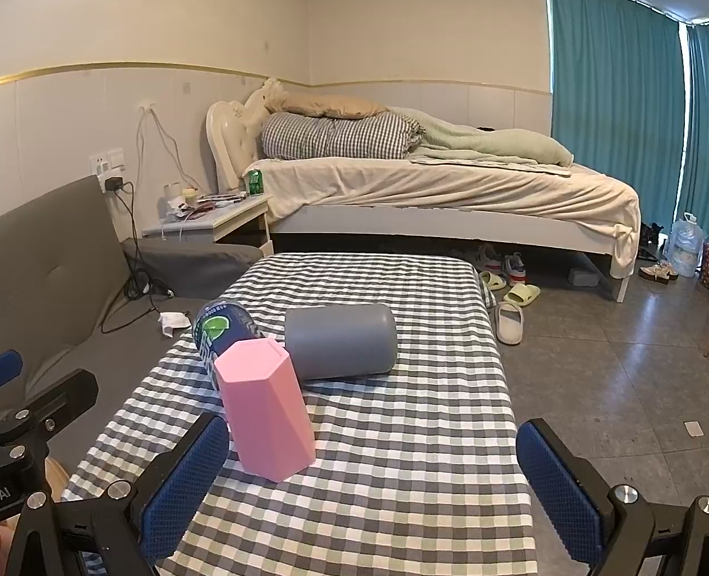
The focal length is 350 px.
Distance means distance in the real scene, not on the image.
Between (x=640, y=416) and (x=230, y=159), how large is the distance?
2048 mm

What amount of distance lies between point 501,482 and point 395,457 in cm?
8.6

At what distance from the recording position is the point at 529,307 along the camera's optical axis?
4.683ft

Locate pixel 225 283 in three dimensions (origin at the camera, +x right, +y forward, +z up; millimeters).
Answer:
(-369, 940, 17)

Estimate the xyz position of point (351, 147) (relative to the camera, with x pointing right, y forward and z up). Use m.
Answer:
(-0.023, 1.612, 0.695)

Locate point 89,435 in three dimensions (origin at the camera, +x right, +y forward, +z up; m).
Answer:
(-0.527, 0.481, -0.270)

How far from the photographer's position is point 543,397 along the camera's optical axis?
0.926 meters

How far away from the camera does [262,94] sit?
6.211 ft

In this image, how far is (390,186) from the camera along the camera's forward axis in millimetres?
1510

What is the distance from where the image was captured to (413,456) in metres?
0.244

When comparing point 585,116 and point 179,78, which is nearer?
point 179,78

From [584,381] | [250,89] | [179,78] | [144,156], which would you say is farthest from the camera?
[250,89]

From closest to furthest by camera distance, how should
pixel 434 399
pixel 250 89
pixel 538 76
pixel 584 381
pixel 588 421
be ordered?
pixel 434 399 < pixel 588 421 < pixel 584 381 < pixel 250 89 < pixel 538 76

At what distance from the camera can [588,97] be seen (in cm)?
215.3

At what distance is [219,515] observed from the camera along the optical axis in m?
0.197

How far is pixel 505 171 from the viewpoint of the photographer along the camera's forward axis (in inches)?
53.85

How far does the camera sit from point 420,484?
22.0 cm

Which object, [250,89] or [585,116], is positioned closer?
[250,89]

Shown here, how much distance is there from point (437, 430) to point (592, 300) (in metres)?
1.651

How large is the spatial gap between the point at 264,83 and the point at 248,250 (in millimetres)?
1646

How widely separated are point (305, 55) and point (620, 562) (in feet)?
10.600

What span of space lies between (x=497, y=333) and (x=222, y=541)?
1241 mm

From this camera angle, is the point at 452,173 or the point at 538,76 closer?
the point at 452,173
